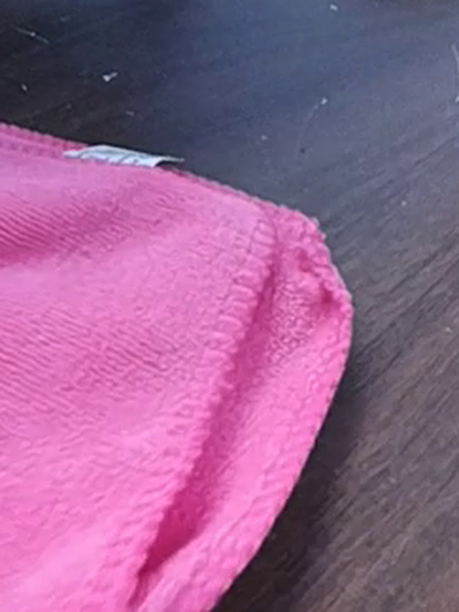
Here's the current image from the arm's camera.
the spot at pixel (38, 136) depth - 16.4 centimetres
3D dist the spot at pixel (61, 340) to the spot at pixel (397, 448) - 6.8 centimetres
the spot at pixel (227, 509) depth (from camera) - 9.9 centimetres
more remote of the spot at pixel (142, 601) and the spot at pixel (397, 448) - The spot at pixel (397, 448)
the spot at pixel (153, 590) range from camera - 8.8 centimetres
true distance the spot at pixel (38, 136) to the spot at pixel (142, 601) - 12.4 centimetres
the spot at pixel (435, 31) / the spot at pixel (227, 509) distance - 24.8 centimetres
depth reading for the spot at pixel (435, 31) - 26.5 centimetres
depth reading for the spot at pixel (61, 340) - 11.5 centimetres
